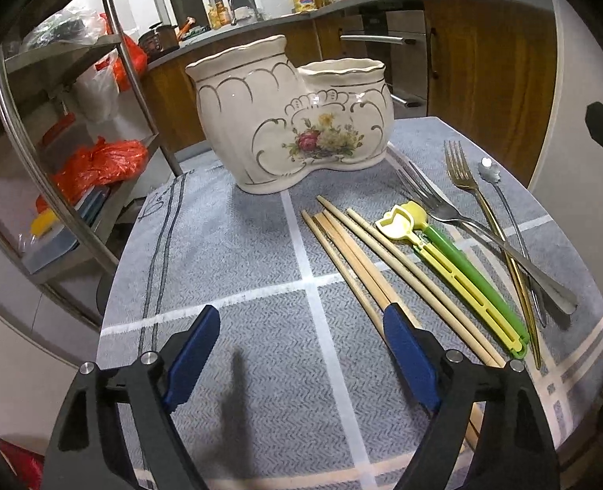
Q: Which is closer to the camera if you compare the grey cloth at pixel (224, 232) and the chopsticks at pixel (353, 255)? Tell me briefly.
A: The chopsticks sits closer.
Q: What's the length of the vector from the ceramic holder at pixel (294, 125) to the chopsticks at pixel (353, 255)? Tell me briefly.
A: ~4.2 inches
Q: Which one is farther, camera-wise: the spot at pixel (232, 270) or the spot at pixel (364, 325)? Tell me briefly.
A: The spot at pixel (232, 270), I'd say.
